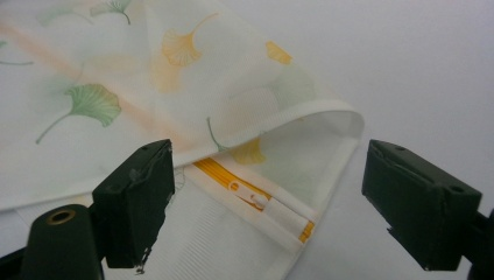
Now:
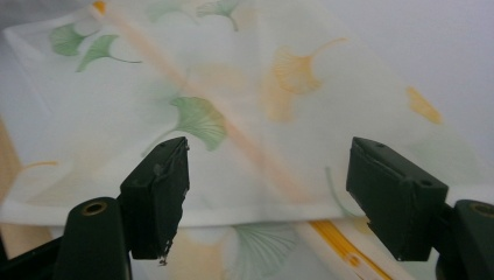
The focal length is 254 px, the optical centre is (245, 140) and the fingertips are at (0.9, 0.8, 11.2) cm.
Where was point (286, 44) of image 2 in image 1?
[173, 28]
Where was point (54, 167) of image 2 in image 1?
out of view
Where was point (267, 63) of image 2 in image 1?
[156, 46]
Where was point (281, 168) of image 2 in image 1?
[169, 127]
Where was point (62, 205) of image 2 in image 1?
out of view
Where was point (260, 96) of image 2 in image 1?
[151, 73]
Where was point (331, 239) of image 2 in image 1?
[214, 174]
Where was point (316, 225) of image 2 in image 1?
[200, 165]
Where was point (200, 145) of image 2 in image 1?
[96, 123]
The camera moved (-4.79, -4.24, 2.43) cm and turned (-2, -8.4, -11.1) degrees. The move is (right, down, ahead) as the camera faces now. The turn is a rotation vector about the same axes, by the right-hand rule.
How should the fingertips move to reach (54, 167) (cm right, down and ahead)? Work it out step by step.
Same point in image 1: out of view, so can't triangulate
Depth ~ 17.7 cm
Right of the camera ~ -13.5 cm
Down from the camera ~ 1.9 cm
From the fingertips = (right, down, depth) - fingertips = (-13.5, 1.9, 17.7) - (0.9, 0.8, 11.2) = (-14.4, 1.1, 6.5) cm
Between the fingers? no
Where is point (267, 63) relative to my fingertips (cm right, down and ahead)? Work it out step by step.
Same point in image 1: (156, 46)
Lens distortion: small
With the camera's turn undone = (156, 46) rotated by (2, 8.4, 11.1) degrees = (215, 28)
Shift in x = 215 - 267 = -52 px
Pixels from centre = 215 - 245 = -30 px
Depth = (focal length * move right - pixels from centre * move ahead) / shift = (254 * (-4.79) - (-30) * 2.43) / (-52) = (-1216.66 - (-72.9)) / (-52) = -1143.76 / (-52) = 22.0 cm
Right of the camera = (x - centre x) * depth / focal length = (267 - 245) * 22.0 / 254 = 1.9 cm
Down from the camera = (y - centre y) * depth / focal length = (63 - 140) * 22.0 / 254 = -6.7 cm
From the fingertips = (right, down, depth) - fingertips = (1.9, -6.7, 22.0) - (0.9, 0.8, 11.2) = (1.0, -7.5, 10.8) cm
Between the fingers? no
